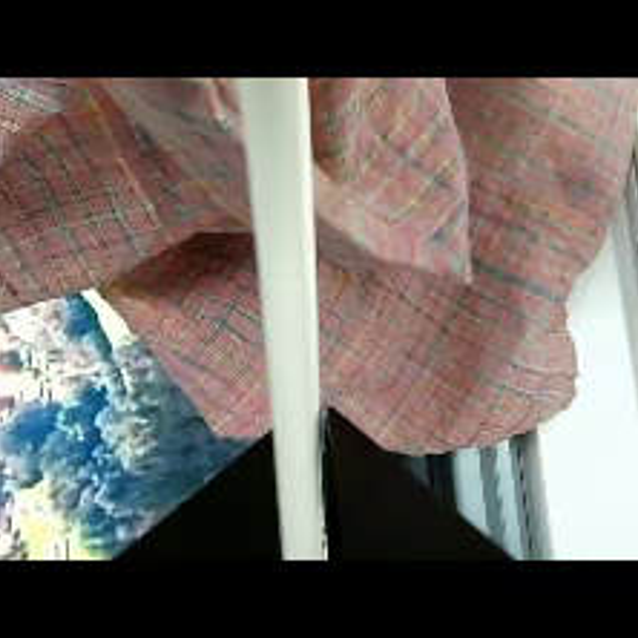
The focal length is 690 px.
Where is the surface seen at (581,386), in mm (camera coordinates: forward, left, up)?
(356, -134, -35)

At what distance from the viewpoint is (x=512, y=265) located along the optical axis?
31.7cm

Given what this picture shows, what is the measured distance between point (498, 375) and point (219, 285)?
0.133 metres

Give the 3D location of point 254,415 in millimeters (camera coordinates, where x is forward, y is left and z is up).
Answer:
(297, 28, -42)

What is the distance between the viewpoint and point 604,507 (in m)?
0.350

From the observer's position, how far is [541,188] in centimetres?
31.4

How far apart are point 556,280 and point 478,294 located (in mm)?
35

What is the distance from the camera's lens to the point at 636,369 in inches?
14.40

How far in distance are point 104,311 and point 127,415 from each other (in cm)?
4.7

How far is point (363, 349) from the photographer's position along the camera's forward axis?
0.315 m

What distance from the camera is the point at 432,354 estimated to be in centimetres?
32.3

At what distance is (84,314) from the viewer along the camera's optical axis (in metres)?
0.301

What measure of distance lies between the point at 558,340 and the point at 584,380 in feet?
0.150

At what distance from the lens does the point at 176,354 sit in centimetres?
29.1

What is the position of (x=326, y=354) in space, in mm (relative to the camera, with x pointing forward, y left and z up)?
(309, -3, -16)

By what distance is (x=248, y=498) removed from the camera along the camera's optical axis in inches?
3.02

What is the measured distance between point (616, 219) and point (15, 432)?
317 millimetres

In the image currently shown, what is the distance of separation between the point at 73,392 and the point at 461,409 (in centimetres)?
17.4
